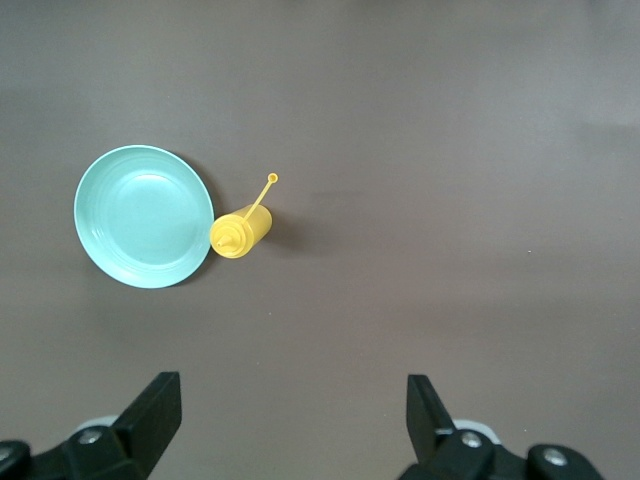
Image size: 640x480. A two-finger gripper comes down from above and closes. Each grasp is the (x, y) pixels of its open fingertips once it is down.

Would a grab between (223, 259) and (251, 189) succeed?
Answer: Yes

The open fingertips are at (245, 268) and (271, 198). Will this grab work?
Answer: No

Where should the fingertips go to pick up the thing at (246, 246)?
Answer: [[214, 205], [258, 260]]

